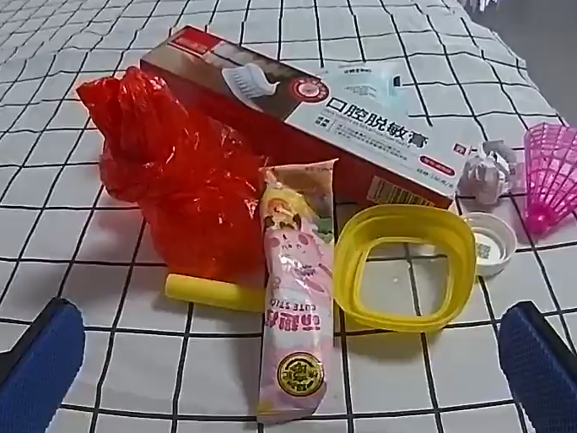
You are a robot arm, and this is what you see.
The width of the pink snack wrapper is 29 millimetres.
The pink snack wrapper lies at roughly 261 millimetres from the camera.
A straight line from the yellow lid @ column 383, row 224 to the pink snack wrapper @ column 299, row 193 would be 58 millimetres long.
